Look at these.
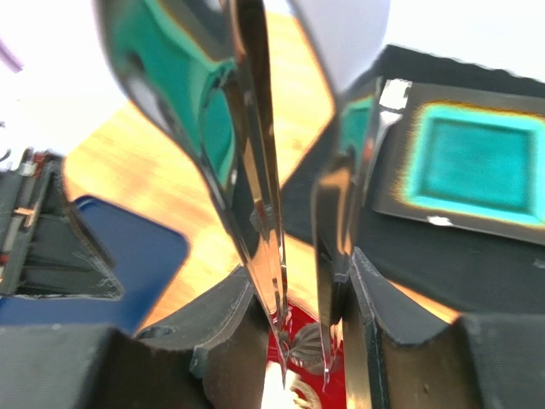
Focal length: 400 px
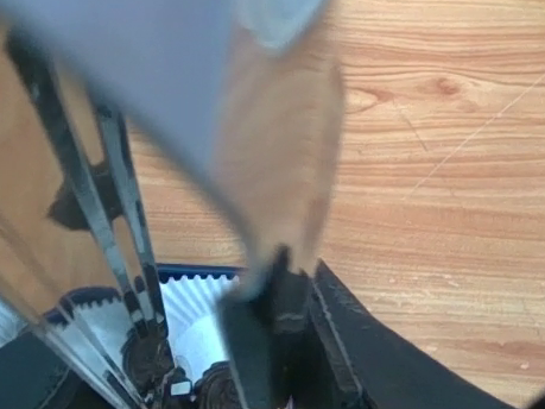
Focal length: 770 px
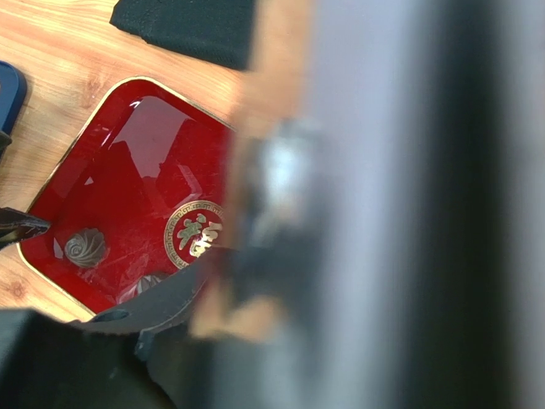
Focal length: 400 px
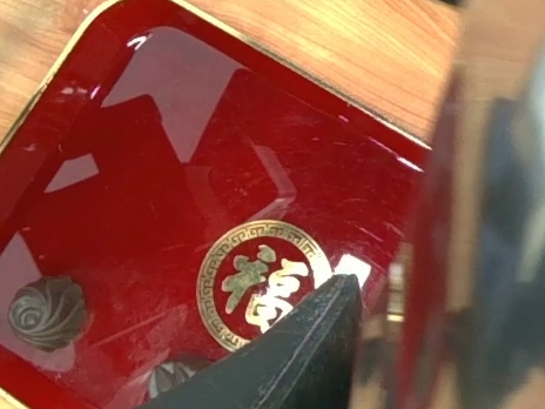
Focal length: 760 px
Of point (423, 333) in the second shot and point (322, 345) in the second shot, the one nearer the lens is point (322, 345) in the second shot.
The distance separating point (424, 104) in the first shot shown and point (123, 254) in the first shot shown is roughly 0.421 m.
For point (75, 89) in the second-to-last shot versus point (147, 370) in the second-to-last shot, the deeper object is point (75, 89) in the second-to-last shot.
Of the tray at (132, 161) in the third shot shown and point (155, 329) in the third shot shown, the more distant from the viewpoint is the tray at (132, 161) in the third shot shown.
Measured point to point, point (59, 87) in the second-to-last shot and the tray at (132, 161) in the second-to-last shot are 0.097 m apart.
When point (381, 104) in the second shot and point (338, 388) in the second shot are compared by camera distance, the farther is point (381, 104) in the second shot.
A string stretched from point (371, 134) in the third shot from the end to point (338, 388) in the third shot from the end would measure 0.254 m.
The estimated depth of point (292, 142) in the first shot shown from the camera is 0.544 m.
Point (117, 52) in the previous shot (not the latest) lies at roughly 0.339 m from the camera.
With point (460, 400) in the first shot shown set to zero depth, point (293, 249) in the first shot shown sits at 0.423 m.
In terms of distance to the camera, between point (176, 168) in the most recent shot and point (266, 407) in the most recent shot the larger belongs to point (176, 168) in the most recent shot.
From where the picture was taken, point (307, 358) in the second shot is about 0.100 m away.
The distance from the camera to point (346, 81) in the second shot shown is 0.335 m.
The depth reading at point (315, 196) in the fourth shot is 0.314 m.
